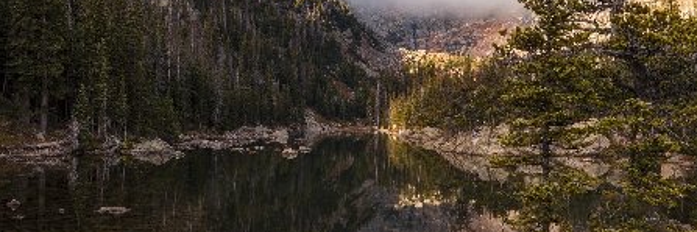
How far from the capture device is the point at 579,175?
25.1 metres

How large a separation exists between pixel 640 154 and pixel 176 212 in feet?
118

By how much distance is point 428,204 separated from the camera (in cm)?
6805

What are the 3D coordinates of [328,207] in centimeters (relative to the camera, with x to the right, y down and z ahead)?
(-190, 869, 6372)

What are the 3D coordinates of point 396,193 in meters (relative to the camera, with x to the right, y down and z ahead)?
(5.52, 8.86, 76.49)

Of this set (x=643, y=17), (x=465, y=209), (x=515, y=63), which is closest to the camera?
(x=643, y=17)

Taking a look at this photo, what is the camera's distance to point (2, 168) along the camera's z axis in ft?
216

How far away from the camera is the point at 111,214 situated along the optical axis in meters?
45.9

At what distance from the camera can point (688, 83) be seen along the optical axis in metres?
23.3

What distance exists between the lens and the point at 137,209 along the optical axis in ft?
161

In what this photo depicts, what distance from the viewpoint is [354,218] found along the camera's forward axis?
5990cm

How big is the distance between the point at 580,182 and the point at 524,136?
269 cm

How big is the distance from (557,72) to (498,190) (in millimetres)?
54182

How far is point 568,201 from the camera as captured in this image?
214 ft

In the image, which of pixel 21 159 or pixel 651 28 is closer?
pixel 651 28

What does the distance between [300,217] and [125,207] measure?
585 inches

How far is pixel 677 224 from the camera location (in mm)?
25368

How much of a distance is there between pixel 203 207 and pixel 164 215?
6647 mm

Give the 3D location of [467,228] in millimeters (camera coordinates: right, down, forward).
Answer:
(9948, 9411, 56246)

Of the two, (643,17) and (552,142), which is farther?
(552,142)

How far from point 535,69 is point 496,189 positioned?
55242 mm

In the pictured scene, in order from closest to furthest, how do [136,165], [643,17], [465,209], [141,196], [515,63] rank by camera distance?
[643,17]
[515,63]
[141,196]
[465,209]
[136,165]

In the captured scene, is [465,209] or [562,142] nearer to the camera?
[562,142]
